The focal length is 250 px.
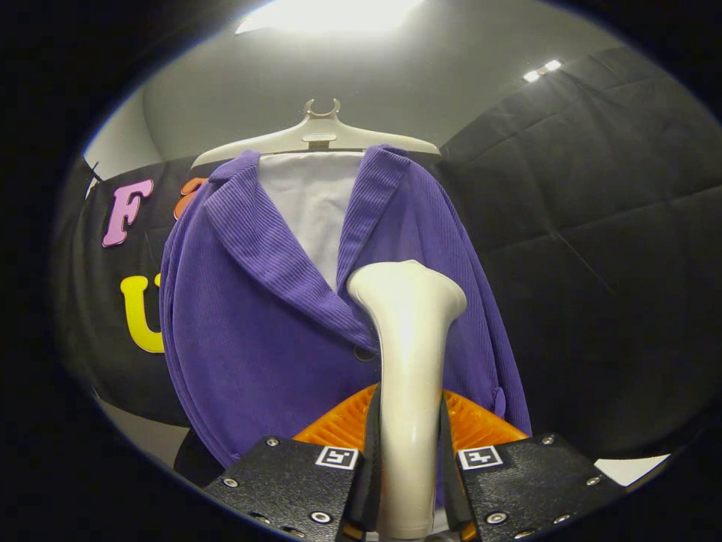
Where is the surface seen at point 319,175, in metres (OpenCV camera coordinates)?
(-0.054, -0.130, 0.273)

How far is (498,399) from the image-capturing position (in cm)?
20.3

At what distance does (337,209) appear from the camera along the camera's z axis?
25.5cm

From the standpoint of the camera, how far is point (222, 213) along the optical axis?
0.665 ft

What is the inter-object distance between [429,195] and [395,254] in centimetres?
9.9

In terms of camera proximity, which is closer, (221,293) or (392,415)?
(392,415)

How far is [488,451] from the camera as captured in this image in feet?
0.176

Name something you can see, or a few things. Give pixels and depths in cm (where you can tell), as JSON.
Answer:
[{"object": "purple corduroy jacket", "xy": [259, 331], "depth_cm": 19.8}, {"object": "beige plastic hanger", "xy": [320, 135]}, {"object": "glossy white plastic garment steamer", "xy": [409, 354], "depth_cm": 12.4}]

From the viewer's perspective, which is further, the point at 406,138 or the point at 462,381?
the point at 406,138

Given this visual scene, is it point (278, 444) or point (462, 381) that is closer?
point (278, 444)

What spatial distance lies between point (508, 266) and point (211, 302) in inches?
28.47

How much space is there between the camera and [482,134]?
0.718 meters

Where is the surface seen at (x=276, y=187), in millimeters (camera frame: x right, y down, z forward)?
(-100, -108, 256)

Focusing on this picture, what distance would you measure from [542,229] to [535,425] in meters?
0.700

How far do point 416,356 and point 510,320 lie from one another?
0.659 meters

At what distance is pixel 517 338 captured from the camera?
59.5 centimetres

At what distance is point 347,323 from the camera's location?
0.631 feet

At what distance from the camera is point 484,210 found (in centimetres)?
73.3
